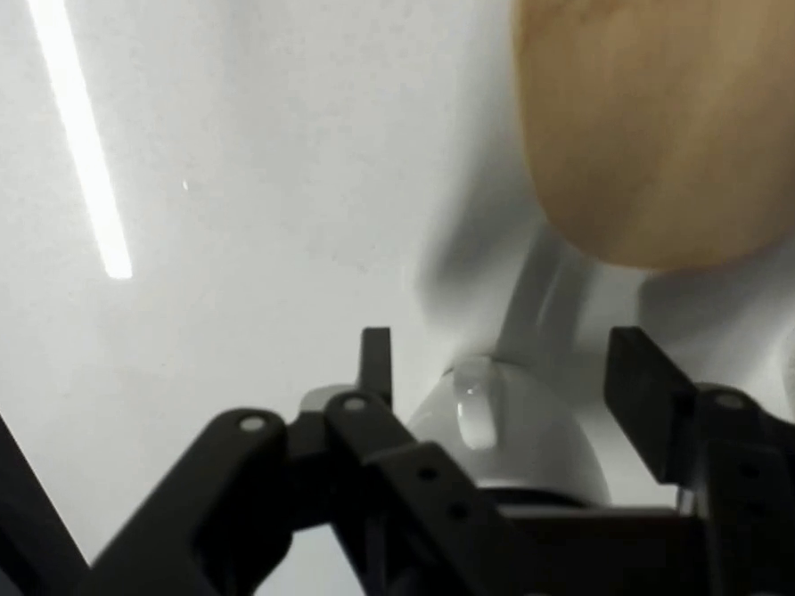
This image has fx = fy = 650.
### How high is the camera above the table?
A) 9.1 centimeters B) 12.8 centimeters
B) 12.8 centimeters

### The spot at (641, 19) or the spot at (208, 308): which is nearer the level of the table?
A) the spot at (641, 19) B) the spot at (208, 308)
B) the spot at (208, 308)

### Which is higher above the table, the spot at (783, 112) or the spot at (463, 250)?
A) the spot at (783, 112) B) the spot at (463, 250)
A) the spot at (783, 112)

